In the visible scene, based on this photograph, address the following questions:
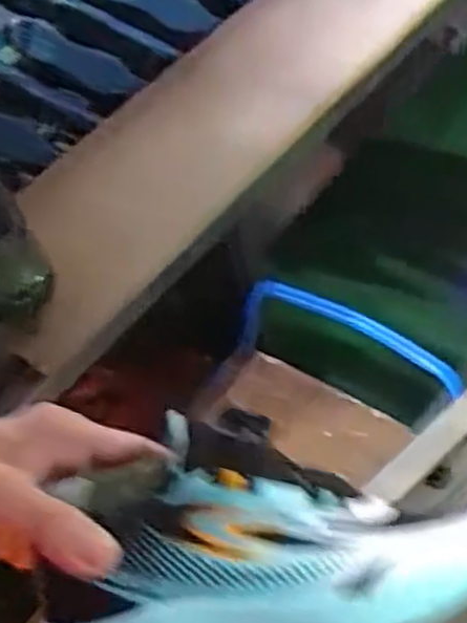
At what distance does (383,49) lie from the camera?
1266 mm

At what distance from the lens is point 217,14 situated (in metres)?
1.551

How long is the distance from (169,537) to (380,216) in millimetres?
1738

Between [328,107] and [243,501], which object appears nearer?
[243,501]

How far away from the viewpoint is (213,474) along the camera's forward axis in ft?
1.195

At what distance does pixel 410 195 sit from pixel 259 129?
2.869ft

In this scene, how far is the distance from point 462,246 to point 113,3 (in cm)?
94.1

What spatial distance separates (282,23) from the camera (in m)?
1.366

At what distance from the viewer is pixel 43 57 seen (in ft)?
5.025

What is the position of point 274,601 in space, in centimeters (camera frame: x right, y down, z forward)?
(1.7, 12.4, 32.8)

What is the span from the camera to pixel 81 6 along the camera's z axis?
1651 mm

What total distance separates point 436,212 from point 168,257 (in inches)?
41.08

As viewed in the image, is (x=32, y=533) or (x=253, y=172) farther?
(x=253, y=172)

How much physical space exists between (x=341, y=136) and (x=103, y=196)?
0.975m

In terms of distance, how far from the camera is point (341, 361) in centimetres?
171.8

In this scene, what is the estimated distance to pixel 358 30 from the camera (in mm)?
1308

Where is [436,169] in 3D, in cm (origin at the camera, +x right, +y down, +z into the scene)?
(50.6, -34.8, 198.8)

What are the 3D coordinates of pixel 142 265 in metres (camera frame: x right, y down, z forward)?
(-0.118, -0.056, 1.125)

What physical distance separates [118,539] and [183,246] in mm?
807

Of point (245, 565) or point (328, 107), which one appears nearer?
point (245, 565)

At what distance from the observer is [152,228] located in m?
1.166
